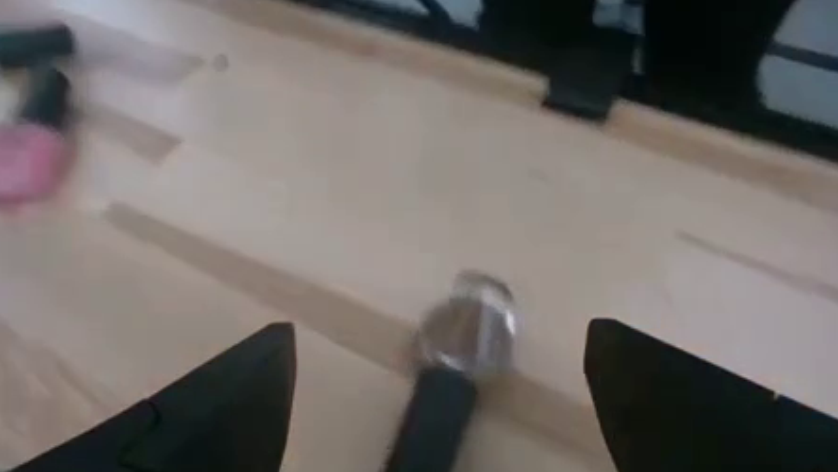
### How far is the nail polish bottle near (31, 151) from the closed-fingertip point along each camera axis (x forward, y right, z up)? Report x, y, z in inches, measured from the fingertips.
4.4, -5.6, 2.0

